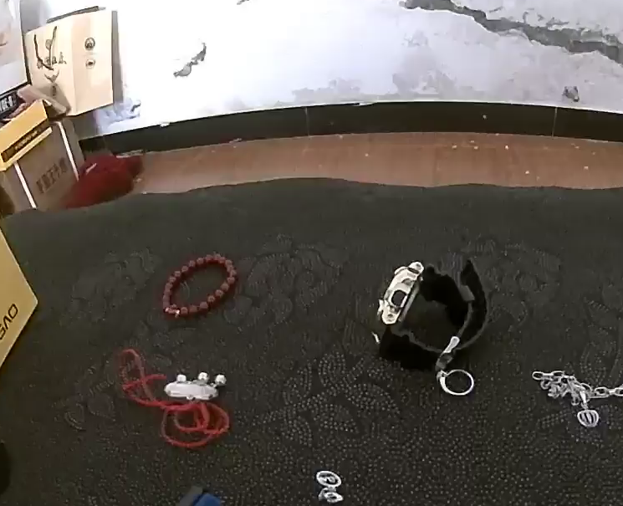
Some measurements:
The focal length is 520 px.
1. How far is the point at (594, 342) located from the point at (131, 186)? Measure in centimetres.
They're about 157.4 cm apart.
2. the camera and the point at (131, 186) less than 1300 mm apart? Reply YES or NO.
NO
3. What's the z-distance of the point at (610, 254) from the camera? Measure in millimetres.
It's 365 mm away.
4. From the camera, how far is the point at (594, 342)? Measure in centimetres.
Depth: 29.6 cm.
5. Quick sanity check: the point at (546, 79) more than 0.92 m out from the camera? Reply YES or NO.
YES
